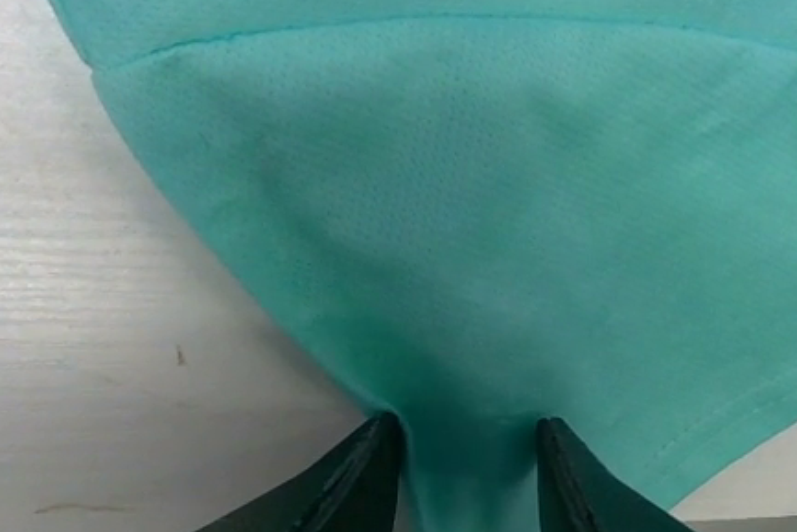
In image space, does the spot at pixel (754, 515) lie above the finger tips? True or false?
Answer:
false
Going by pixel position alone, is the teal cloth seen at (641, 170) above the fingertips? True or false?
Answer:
true
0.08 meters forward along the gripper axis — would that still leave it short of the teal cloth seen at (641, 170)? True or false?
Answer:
false
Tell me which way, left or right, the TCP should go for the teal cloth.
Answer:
right
